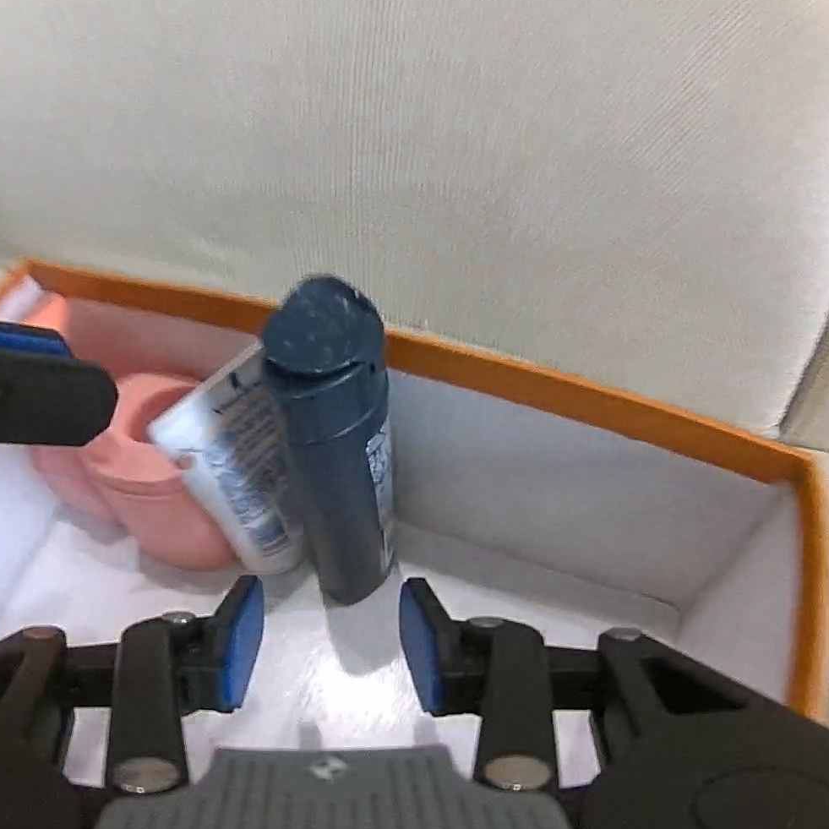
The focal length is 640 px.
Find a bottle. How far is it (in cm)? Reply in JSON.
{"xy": [323, 343], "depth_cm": 16.6}
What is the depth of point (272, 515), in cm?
22.5
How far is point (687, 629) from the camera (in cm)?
21.1
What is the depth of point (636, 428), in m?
0.165
